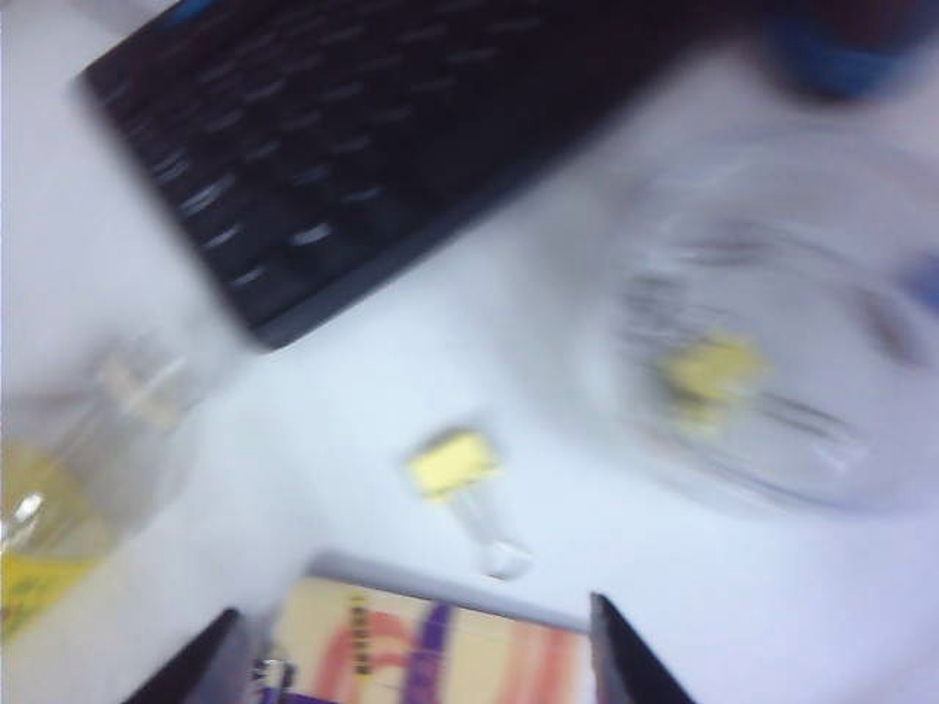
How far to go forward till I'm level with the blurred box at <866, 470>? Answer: 10.4 centimetres or so.
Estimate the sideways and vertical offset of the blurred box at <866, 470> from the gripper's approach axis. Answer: You'd move 13.0 centimetres right and 5.5 centimetres down.
